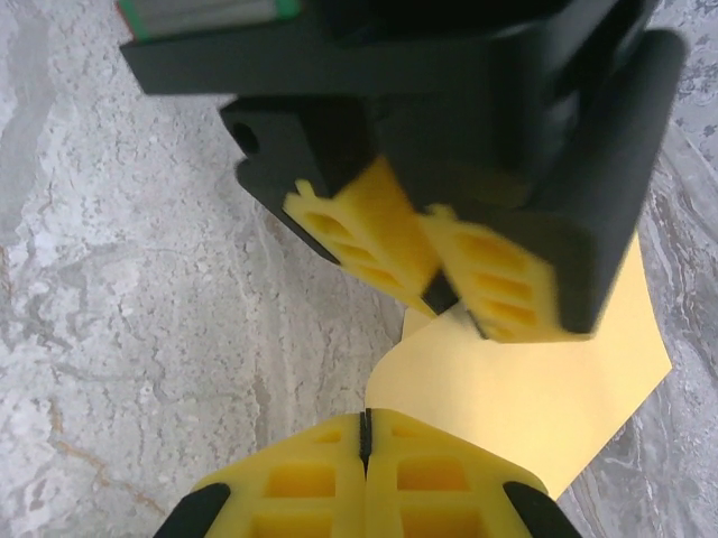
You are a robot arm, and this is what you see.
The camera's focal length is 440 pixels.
how far is it the paper at pixel (527,392) to point (452,252)
Answer in centimeters.
about 8.4 centimeters
how far is it point (29,46) to point (29,327)
Answer in centimeters.
about 12.2 centimeters
how far is it point (144,33) to point (454,40)
Answer in centimeters.
about 5.4 centimeters
how far is it point (112,181) to point (524,274)
Answer in centimeters.
about 15.9 centimeters
distance camera the paper at pixel (527,392)
Answer in centimeters.
about 13.8 centimeters
